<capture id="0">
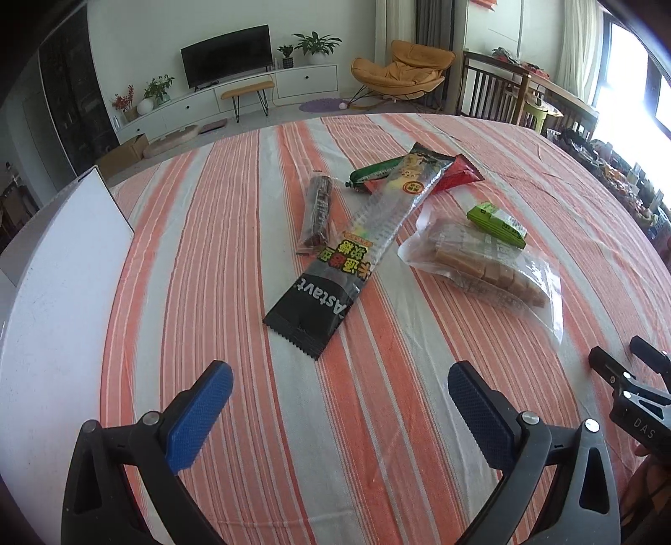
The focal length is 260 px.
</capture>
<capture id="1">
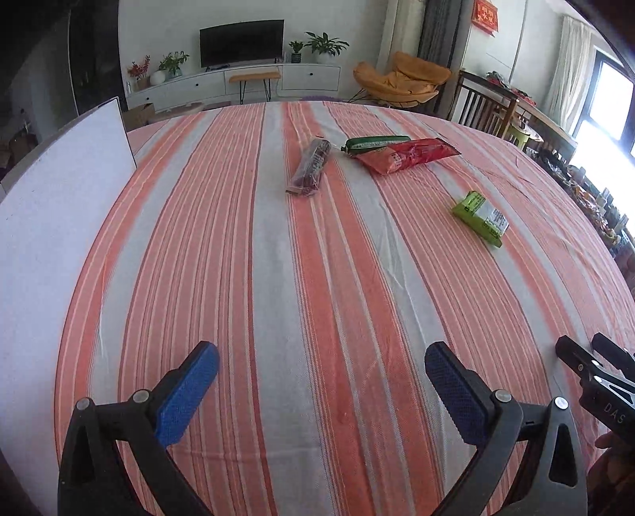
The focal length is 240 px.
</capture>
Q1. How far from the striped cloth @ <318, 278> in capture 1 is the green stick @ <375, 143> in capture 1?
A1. Approximately 16.9 cm

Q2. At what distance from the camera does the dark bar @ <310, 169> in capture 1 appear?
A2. Approximately 18.4 cm

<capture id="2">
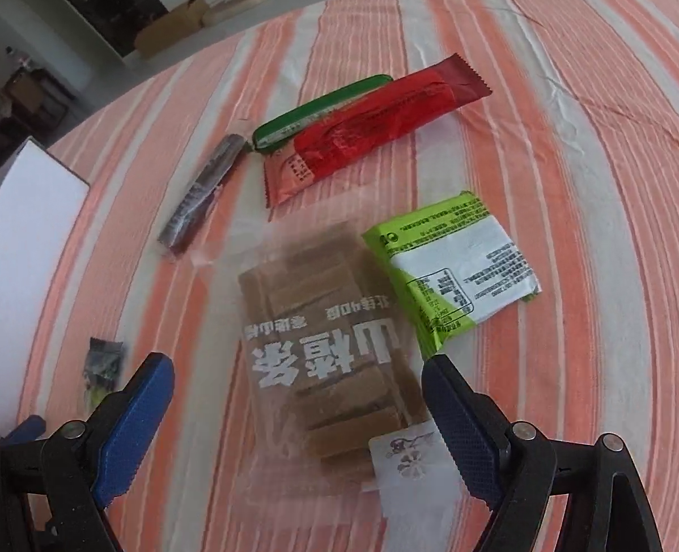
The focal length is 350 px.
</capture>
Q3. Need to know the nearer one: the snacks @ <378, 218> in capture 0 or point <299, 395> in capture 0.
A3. Point <299, 395> in capture 0

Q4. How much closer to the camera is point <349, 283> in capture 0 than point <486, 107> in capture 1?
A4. 112.3 cm

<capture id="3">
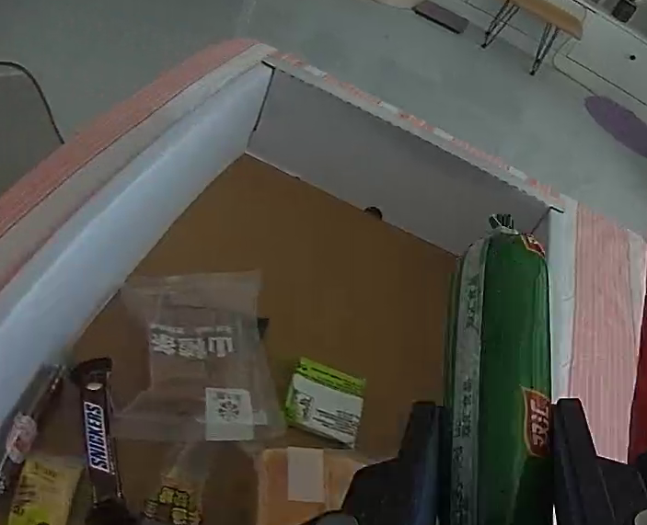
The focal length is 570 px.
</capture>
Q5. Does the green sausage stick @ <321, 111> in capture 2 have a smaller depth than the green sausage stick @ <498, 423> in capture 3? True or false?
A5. False

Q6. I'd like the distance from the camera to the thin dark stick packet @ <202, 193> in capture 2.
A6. Approximately 20.1 cm

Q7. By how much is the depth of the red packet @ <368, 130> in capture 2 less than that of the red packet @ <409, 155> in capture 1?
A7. 5.4 cm

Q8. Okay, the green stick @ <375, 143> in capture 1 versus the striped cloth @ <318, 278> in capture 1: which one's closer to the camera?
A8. The striped cloth

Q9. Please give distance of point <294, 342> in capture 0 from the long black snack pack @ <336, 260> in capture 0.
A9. Approximately 5.7 cm

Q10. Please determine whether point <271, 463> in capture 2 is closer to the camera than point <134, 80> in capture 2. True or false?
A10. True

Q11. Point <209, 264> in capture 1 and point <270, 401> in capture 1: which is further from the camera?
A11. Point <209, 264> in capture 1

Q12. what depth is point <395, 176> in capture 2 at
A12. Approximately 17.0 cm

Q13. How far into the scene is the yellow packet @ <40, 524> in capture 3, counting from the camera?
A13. Approximately 26.9 cm

